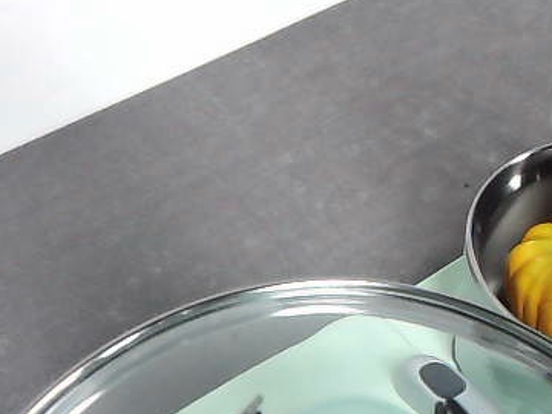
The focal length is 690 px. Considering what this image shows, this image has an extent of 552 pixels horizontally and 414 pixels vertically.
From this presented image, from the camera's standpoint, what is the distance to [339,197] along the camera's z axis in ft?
1.889

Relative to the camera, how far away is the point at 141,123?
670 mm

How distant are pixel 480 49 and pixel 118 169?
1.195ft

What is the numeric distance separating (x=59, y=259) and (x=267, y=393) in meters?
0.429

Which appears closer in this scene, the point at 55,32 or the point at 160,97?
the point at 55,32

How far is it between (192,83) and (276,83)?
0.083m

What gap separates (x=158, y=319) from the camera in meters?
0.172

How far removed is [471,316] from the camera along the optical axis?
17.1cm

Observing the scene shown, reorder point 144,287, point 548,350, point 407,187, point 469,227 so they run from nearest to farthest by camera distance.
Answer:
point 548,350
point 469,227
point 144,287
point 407,187

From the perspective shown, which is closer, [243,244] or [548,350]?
[548,350]

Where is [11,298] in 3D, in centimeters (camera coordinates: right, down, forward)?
(-19.7, 6.9, 54.5)

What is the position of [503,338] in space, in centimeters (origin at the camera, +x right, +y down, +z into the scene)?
(5.7, 3.3, 16.7)

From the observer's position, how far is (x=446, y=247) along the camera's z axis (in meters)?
0.525

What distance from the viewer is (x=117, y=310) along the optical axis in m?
0.524

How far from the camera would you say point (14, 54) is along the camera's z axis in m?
0.616

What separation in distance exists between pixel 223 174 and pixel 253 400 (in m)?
0.450

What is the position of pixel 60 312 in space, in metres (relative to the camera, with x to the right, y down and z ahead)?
(-0.158, 0.078, 0.530)

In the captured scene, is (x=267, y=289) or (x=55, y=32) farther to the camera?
(x=55, y=32)

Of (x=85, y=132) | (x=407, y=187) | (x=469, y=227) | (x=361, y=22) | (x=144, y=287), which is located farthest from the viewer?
(x=361, y=22)

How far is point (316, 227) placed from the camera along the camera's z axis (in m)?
0.555

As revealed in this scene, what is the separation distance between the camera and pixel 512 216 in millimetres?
379

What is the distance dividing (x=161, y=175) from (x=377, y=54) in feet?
0.816

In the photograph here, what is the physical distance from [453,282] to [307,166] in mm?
200
